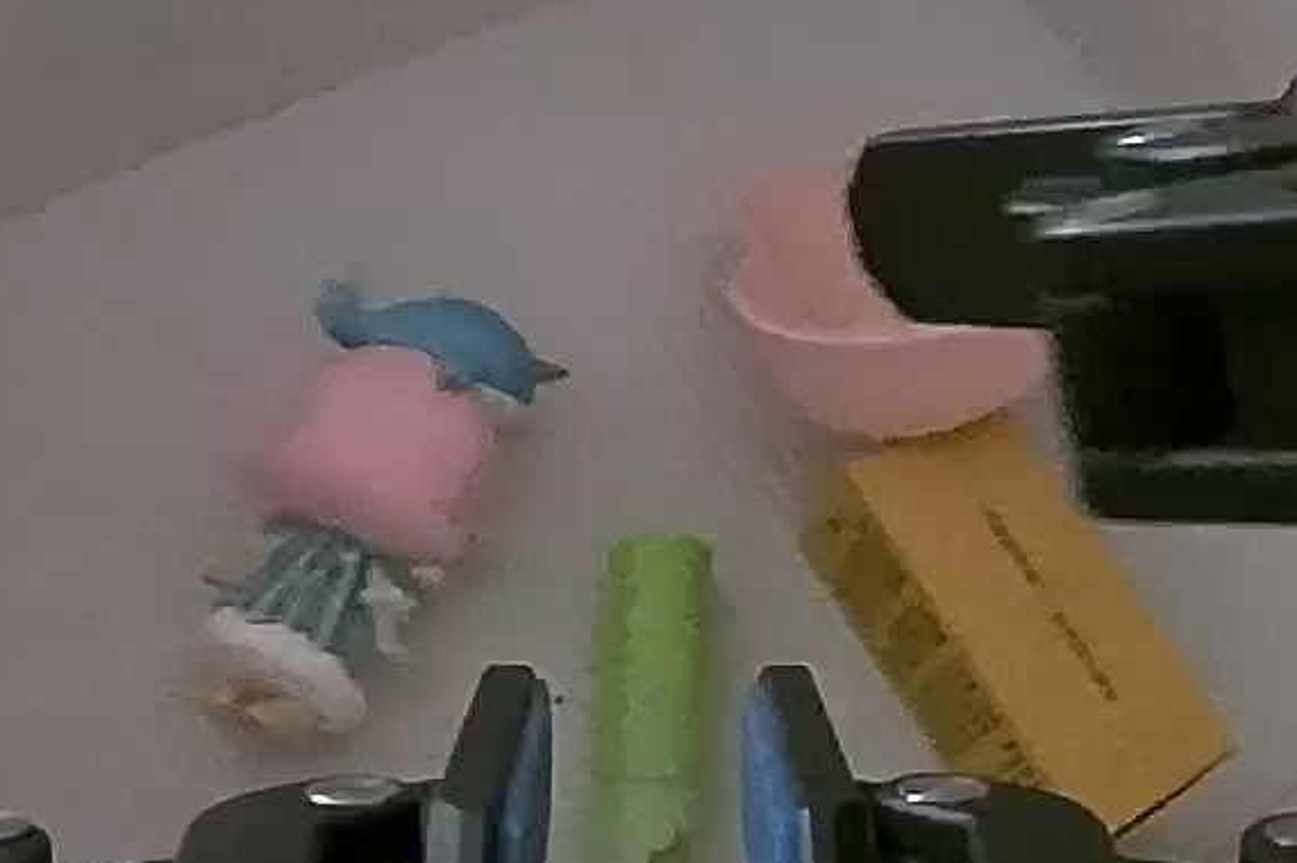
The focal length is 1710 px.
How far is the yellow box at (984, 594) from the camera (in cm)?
25.8
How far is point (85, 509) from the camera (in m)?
0.259
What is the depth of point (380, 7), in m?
0.295
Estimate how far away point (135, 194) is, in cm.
28.8
